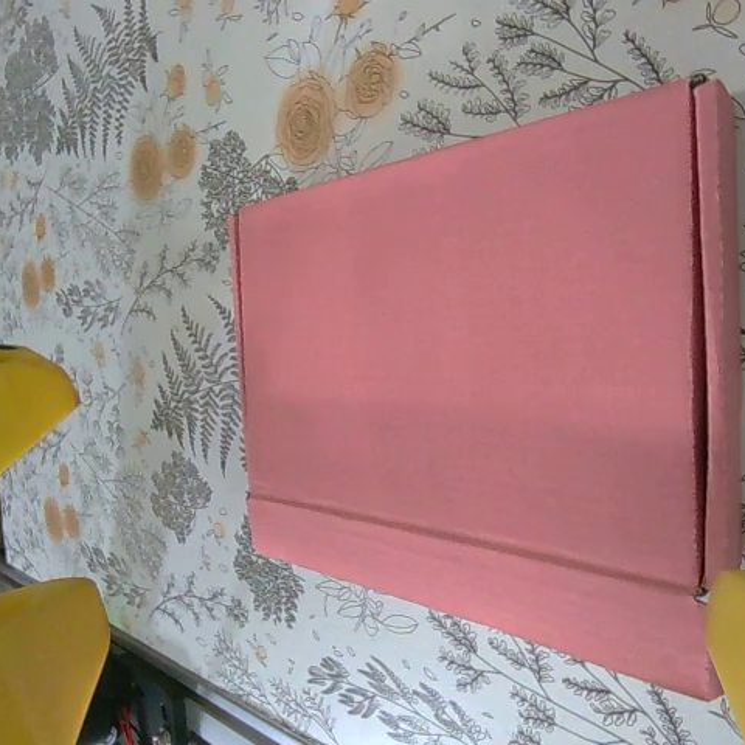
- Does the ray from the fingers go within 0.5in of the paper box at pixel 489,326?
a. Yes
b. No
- b.
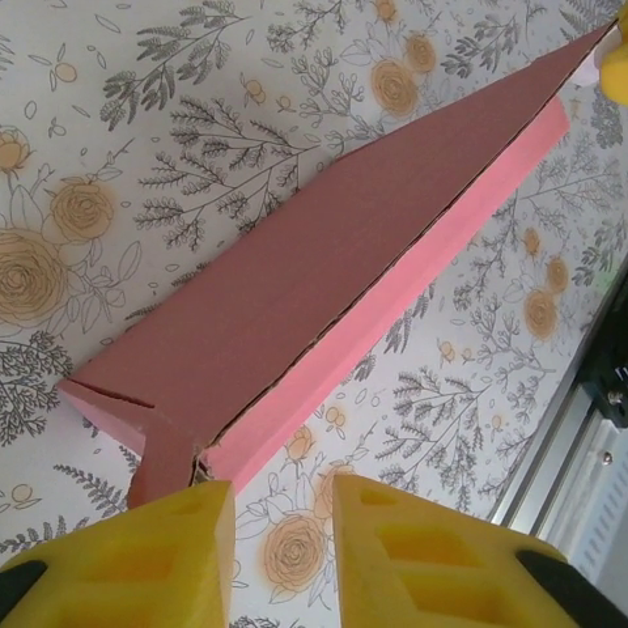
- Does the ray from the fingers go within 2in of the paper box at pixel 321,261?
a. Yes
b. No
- a.
